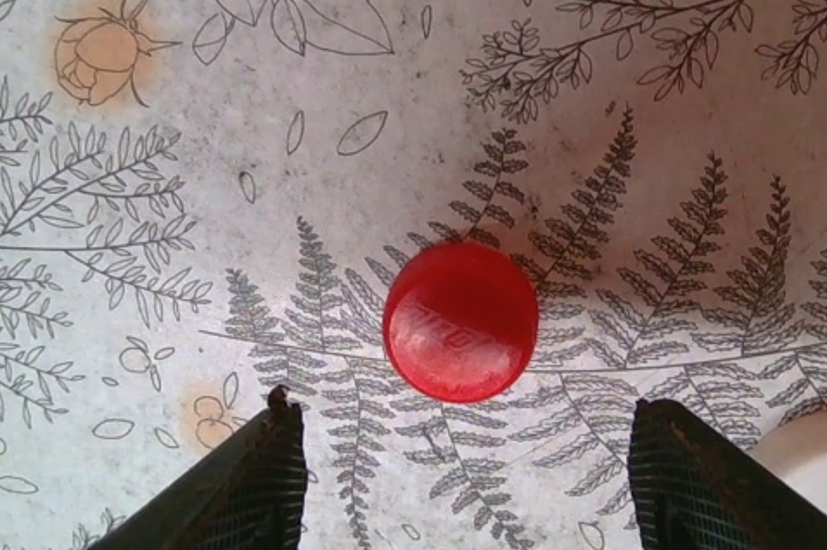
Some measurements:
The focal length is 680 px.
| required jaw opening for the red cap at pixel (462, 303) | 3 centimetres |
